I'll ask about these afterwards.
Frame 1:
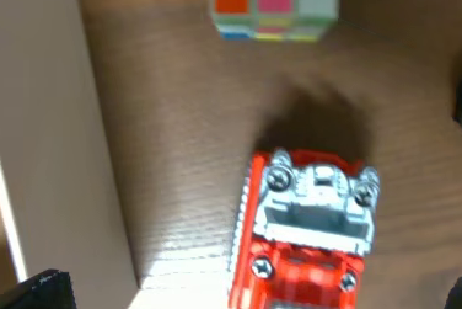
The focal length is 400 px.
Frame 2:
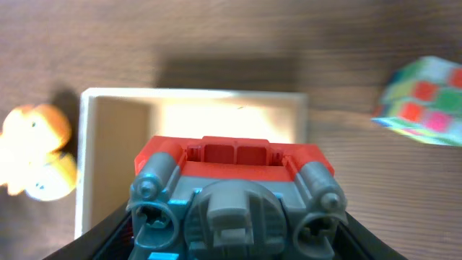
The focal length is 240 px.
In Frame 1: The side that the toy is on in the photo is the right.
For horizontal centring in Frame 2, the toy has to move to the right.
